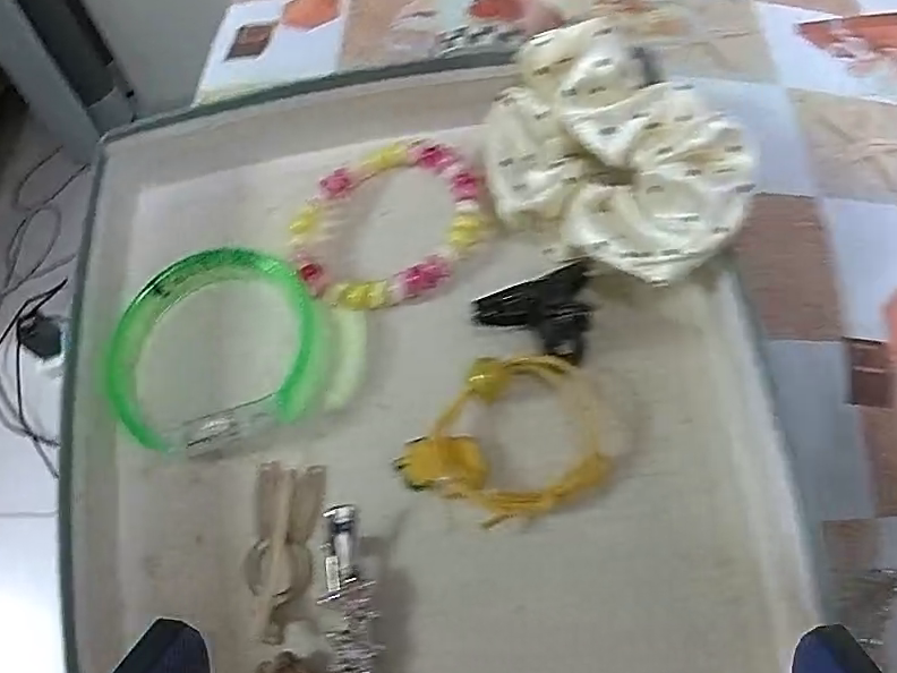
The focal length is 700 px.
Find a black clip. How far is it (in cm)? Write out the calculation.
Location: (541, 315)
Endpoints: (472, 312), (590, 312)
Size in the image = 590 - 472 = 118 px
Physical size ~ 3.6 cm
Depth = focal length * physical size / size in the image = 700 * 3.6 / 118 = 21.4 cm
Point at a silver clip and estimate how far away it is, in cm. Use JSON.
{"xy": [360, 638], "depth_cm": 19.4}
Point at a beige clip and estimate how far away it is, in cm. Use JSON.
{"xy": [283, 559], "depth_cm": 20.1}
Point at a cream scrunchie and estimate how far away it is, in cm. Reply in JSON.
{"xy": [621, 168], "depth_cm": 20.9}
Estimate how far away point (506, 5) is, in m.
0.28
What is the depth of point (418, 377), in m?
0.22
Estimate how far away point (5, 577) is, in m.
0.75
